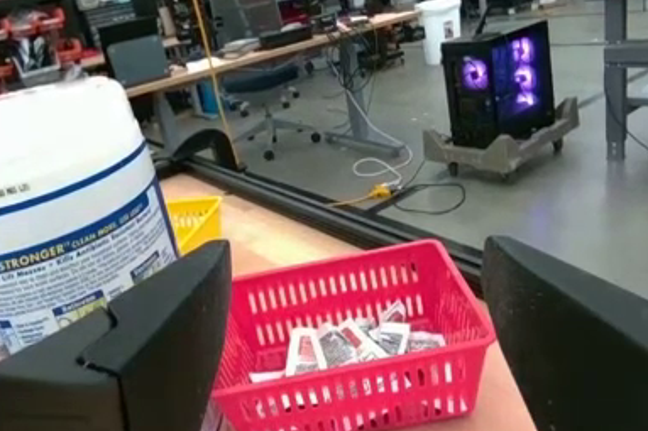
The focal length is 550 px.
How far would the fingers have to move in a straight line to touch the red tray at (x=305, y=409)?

around 20.8 cm

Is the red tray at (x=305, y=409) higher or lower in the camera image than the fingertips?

lower

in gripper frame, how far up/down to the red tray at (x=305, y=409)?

down: 16.5 cm

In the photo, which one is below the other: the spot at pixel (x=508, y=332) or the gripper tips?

the spot at pixel (x=508, y=332)

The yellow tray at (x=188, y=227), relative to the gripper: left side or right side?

left

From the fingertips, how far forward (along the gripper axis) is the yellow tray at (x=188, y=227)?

around 36.7 cm

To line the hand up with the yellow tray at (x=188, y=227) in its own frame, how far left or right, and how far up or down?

left: 11.6 cm, down: 18.1 cm

